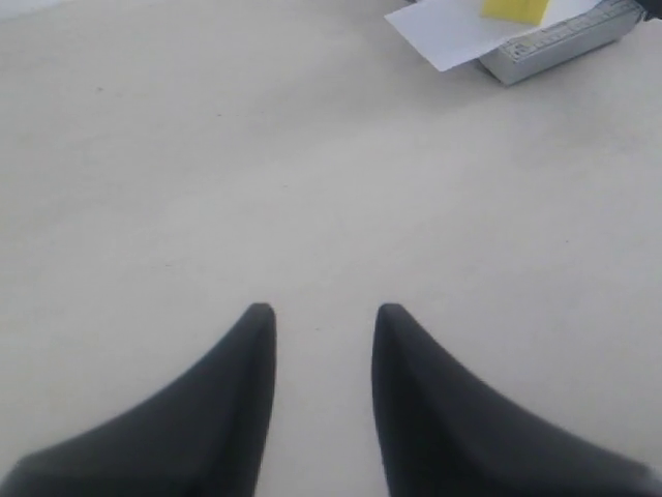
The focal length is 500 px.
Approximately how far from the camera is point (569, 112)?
50.8cm

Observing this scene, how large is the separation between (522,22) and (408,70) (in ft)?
0.41

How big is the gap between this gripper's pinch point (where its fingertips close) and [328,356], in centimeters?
27.0

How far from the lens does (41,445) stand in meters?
0.35

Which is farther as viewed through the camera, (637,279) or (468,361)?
(637,279)

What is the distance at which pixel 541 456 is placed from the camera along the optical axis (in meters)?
0.06

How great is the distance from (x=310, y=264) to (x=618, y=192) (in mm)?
287

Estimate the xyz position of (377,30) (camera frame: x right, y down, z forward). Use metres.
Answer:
(0.062, -0.226, 0.579)

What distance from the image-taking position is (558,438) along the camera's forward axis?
64 millimetres

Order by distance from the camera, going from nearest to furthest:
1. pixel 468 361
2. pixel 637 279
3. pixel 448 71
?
pixel 468 361 < pixel 637 279 < pixel 448 71

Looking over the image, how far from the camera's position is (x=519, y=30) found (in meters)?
0.52

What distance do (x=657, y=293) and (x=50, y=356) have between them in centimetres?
48.0

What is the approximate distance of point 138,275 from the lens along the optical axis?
1.383 feet

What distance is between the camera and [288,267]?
42.3 cm

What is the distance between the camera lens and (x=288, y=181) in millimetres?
470

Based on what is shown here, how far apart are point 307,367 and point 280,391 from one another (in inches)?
1.05

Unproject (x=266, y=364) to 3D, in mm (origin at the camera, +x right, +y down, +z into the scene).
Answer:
(-12, 29, 105)

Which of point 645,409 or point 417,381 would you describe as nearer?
point 417,381

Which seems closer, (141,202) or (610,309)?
(610,309)

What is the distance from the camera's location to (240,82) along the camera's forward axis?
21.26 inches

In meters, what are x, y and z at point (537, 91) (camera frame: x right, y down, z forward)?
(0.223, -0.140, 0.524)

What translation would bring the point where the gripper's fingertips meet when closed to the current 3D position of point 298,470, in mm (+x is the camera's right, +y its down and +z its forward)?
(-17, 138, 220)

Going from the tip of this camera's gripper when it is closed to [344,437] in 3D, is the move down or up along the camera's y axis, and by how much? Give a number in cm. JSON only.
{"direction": "down", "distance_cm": 12.0}

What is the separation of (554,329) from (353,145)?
0.792 feet

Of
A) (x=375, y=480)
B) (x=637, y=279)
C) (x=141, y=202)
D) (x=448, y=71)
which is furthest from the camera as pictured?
(x=448, y=71)

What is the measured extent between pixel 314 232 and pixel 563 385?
8.87 inches

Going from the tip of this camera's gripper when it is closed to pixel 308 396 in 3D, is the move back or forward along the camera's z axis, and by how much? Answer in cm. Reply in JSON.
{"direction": "forward", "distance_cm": 24.6}
